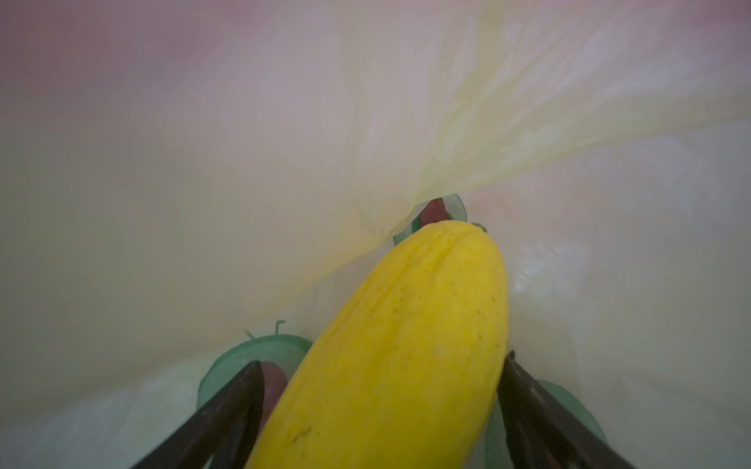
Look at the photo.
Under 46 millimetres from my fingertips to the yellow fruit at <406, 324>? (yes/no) yes
